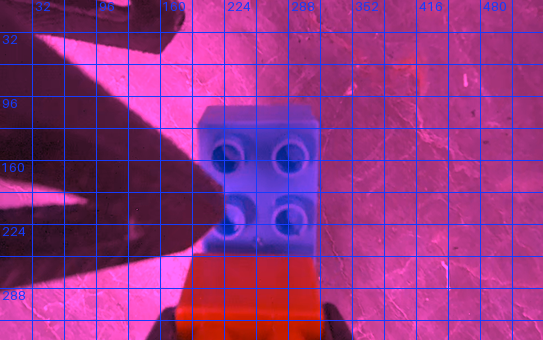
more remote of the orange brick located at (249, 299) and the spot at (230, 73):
The spot at (230, 73)
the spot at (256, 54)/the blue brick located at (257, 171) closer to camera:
The blue brick located at (257, 171)
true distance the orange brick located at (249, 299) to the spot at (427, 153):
5.2 in
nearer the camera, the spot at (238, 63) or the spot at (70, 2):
The spot at (70, 2)
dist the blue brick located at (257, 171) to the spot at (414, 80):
4.4 in
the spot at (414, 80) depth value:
6.9 in
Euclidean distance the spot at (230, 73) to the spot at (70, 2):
3.3 in
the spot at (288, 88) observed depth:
6.8 in
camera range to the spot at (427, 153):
7.4 in
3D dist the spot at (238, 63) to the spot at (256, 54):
0.4 in
